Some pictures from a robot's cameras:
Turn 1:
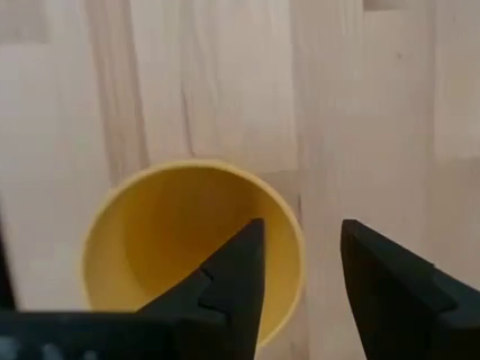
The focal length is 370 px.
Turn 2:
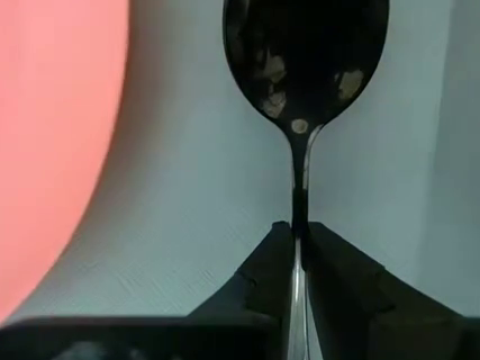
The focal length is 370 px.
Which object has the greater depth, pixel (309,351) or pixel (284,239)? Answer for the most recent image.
pixel (309,351)

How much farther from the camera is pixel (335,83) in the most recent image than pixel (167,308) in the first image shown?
29 millimeters

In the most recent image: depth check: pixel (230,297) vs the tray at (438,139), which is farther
the tray at (438,139)

